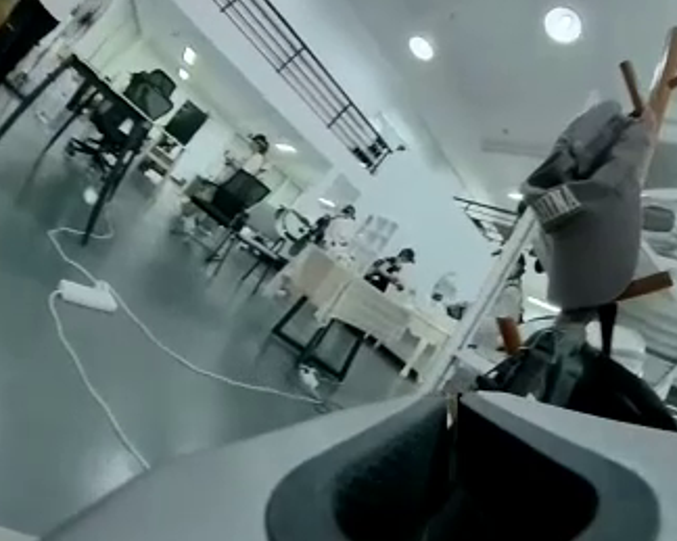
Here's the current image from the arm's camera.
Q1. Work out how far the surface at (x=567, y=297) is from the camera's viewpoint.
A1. Roughly 26.3 cm.

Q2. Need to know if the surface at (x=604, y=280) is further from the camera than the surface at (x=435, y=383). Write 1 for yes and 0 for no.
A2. 0

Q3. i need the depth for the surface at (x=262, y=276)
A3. Roughly 362.3 cm.

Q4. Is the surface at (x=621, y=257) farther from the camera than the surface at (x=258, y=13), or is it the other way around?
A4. The surface at (x=258, y=13).

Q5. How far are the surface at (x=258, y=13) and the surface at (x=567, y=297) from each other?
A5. Roughly 607.2 cm.

